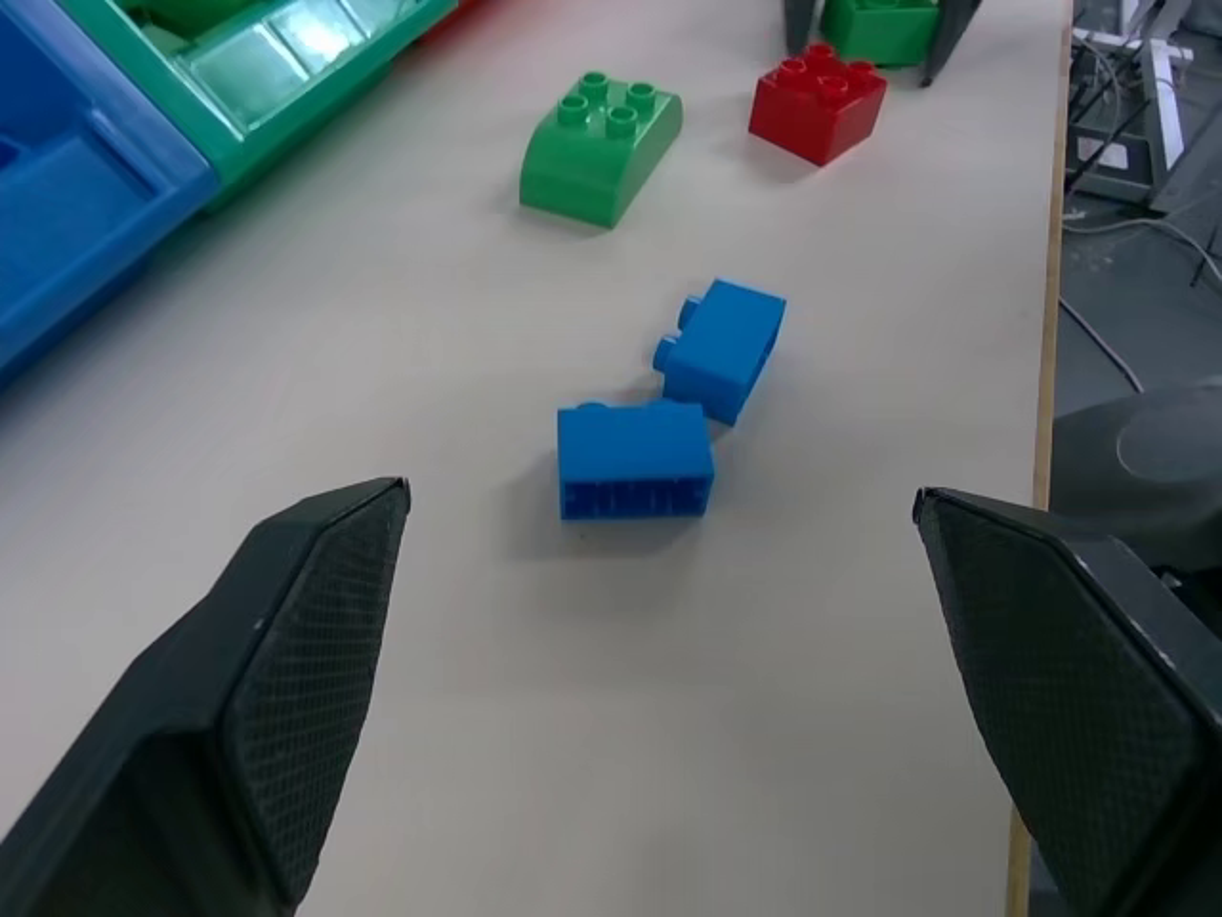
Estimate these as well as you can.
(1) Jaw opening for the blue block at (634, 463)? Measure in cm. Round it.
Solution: 3 cm
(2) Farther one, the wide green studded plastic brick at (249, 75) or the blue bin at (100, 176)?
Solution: the wide green studded plastic brick
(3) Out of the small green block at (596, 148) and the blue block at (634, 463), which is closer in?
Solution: the blue block
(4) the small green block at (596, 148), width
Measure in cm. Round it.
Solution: 4 cm
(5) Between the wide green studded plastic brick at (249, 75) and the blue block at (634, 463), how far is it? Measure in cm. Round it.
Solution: 16 cm
